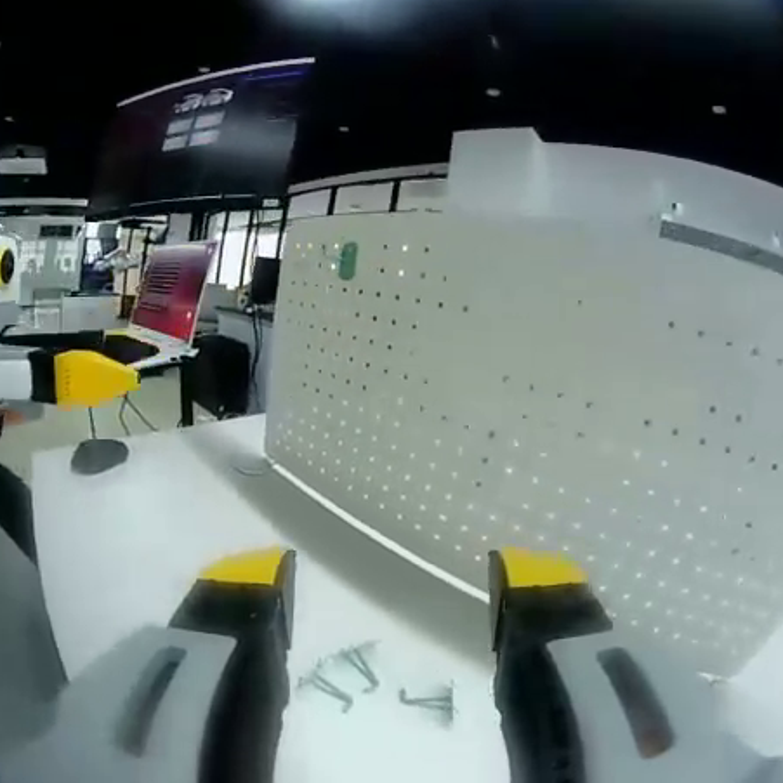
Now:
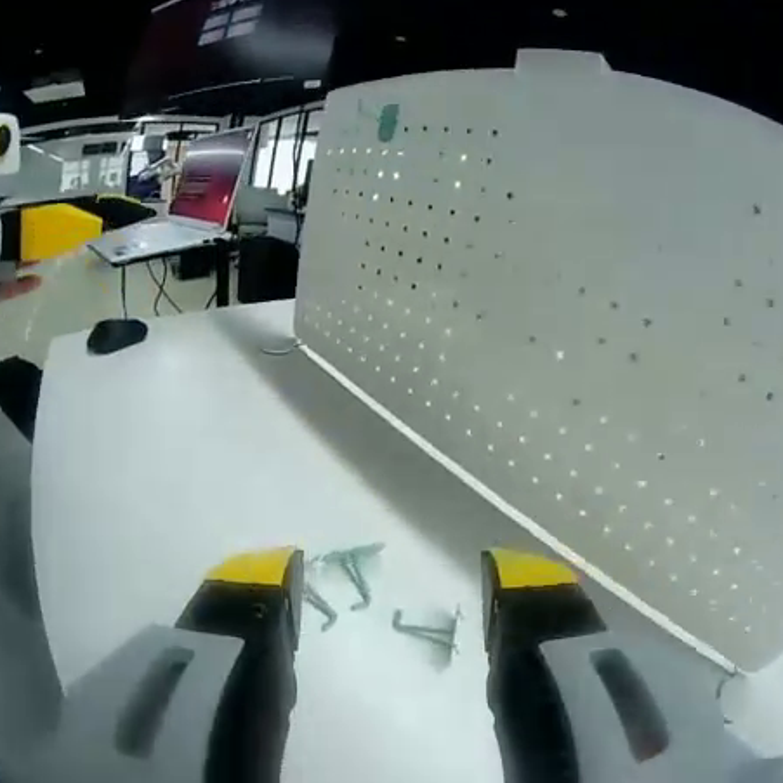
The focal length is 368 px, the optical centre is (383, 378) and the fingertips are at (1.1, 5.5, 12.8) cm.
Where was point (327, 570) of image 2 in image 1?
[336, 664]
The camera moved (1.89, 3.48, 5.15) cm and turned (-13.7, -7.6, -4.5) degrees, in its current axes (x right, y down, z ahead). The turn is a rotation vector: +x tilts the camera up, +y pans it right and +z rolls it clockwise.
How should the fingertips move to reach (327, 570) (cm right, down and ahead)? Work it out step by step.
In image 1: (336, 664)
Lens distortion: too large to triangulate
Depth by eye ≈ 23.0 cm
Right of the camera ≈ -3.9 cm
Down from the camera ≈ 13.4 cm
From the fingertips = (right, down, depth) - fingertips = (-3.9, 13.4, 23.0) - (1.1, 5.5, 12.8) = (-5.0, 7.9, 10.2) cm
Is that point where the fingertips would close? no
